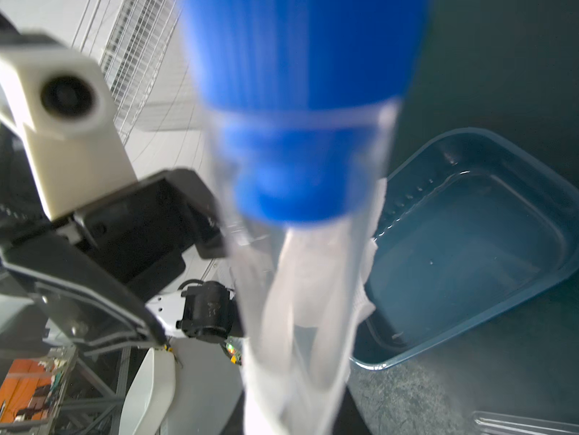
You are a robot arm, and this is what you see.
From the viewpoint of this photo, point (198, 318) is 15.5 in away.
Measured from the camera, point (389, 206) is 12.7 in away.
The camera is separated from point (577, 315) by 7.8 in.
